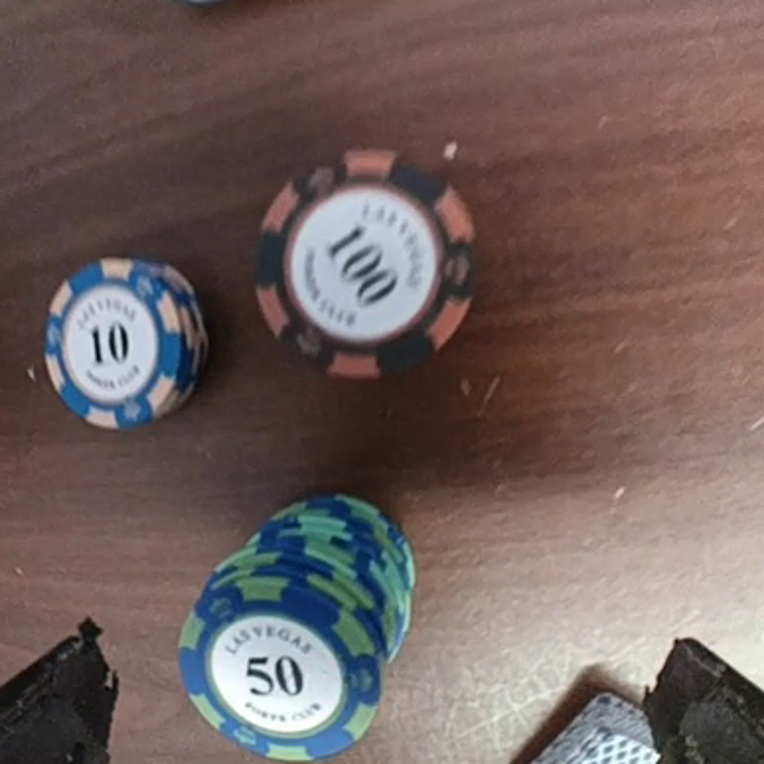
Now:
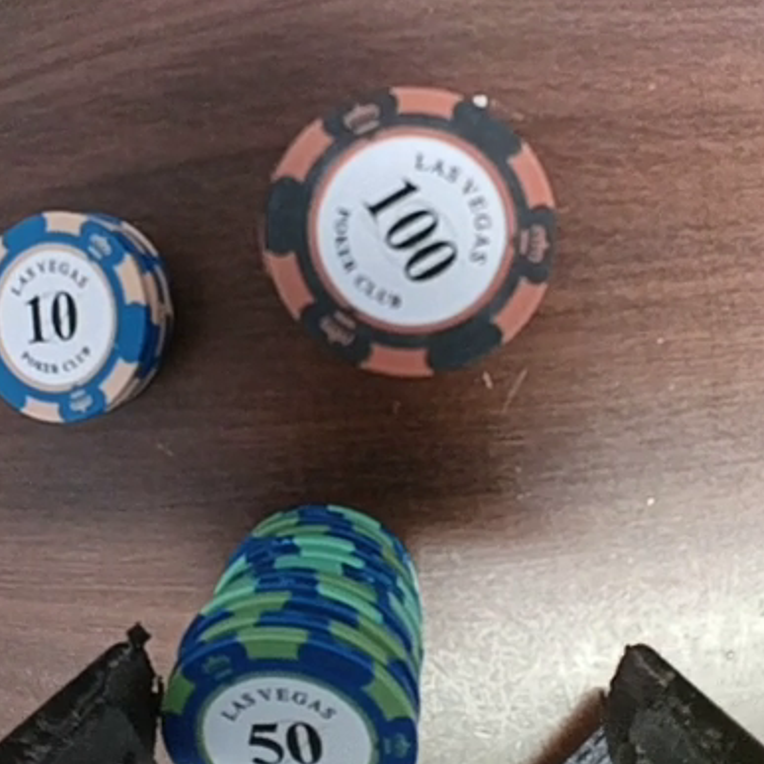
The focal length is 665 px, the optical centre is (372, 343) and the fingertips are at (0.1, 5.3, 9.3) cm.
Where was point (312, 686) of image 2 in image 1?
[293, 624]
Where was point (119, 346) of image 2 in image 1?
[161, 365]
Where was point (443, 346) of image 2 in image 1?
[389, 352]
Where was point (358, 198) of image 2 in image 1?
[321, 241]
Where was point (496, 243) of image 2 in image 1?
[427, 271]
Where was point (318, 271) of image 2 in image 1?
[292, 299]
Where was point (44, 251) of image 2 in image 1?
[101, 291]
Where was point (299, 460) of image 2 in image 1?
[310, 458]
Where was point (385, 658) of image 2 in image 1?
[354, 605]
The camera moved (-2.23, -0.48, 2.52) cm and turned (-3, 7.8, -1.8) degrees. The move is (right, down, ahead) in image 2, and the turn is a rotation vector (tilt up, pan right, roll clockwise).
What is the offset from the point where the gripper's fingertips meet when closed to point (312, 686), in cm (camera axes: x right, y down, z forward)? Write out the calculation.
Match in image 1: (293, 624)
Lens distortion: noticeable, but triangulation still works here
Without the rotation = (293, 624) rotated by (3, -7.8, 1.8) degrees = (193, 587)
Disparity in x = 193 − 312 = -119 px
Pixels from centre = 193 − 372 = -179 px
Depth = (focal length × move right − pixels from centre × move ahead) / disparity = (665 × (-2.23) − (-179) × 2.52) / (-119) = (-1482.95 − (-451.08)) / (-119) = -1031.87 / (-119) = 8.7 cm
Right of the camera ≈ -0.9 cm
Down from the camera ≈ 4.9 cm
Offset = (right, down, depth) − fingertips = (-0.9, 4.9, 8.7) − (0.1, 5.3, 9.3) = (-1.0, -0.4, -0.6) cm
Would closing now pinch that exact spot? yes
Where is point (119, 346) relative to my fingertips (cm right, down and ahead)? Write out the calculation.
Match in image 1: (161, 365)
Lens distortion: small
Without the rotation = (161, 365) rotated by (3, -7.8, 1.8) degrees = (56, 322)
Disparity in x = 56 − 119 = -63 px
Pixels from centre = 56 − 372 = -316 px
Depth = (focal length × move right − pixels from centre × move ahead) / disparity = (665 × (-2.23) − (-316) × 2.52) / (-63) = (-1482.95 − (-796.32)) / (-63) = -686.63 / (-63) = 10.9 cm
Right of the camera ≈ -4.4 cm
Down from the camera ≈ 0.1 cm
Offset = (right, down, depth) − fingertips = (-4.4, 0.1, 10.9) − (0.1, 5.3, 9.3) = (-4.5, -5.2, 1.6) cm
Would closing now pinch that exact spot? no
